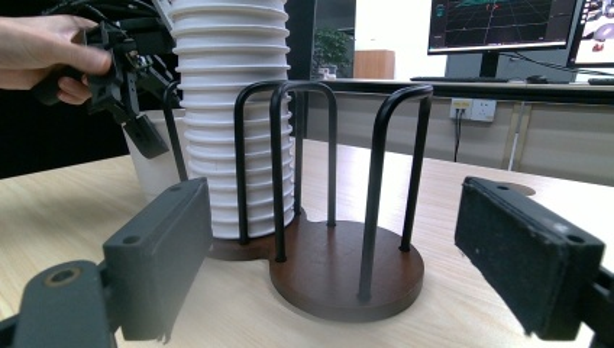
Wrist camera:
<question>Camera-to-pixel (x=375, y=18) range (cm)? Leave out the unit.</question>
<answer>433.4</answer>
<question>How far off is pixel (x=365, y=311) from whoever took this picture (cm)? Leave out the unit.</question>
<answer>17.6</answer>
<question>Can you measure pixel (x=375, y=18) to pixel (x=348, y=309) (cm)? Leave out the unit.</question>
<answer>480.8</answer>
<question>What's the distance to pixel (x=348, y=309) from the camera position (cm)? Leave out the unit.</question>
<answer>17.6</answer>
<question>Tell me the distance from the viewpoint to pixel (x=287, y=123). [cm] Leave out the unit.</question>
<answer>24.5</answer>
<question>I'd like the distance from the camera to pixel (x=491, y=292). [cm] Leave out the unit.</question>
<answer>20.5</answer>
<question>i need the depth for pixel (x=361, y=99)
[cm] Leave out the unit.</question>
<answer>163.9</answer>
